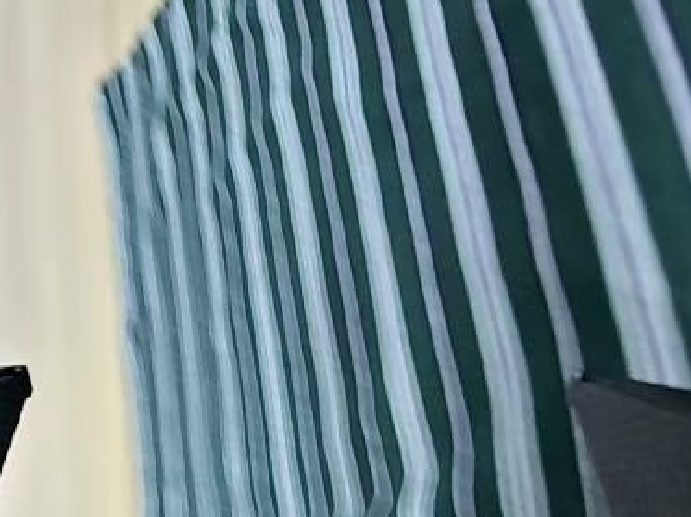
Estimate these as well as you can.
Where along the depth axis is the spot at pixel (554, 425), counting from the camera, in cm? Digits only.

16.0

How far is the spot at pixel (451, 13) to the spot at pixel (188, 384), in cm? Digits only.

21.3

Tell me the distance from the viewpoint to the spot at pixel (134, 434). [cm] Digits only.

33.7

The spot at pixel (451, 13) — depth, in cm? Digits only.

20.2

